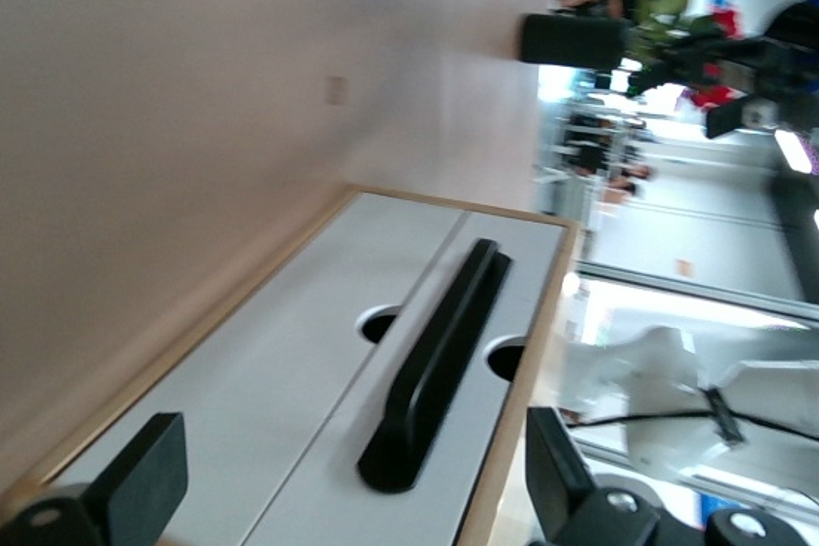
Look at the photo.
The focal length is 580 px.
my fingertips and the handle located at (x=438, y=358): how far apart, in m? 0.152 meters
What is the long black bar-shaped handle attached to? A white panel
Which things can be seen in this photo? A white panel with wooden edges, a black handle, dark gripper fingers, a plain wall and a white robot arm are in view.
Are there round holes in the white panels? Yes, there are two round holes in them.
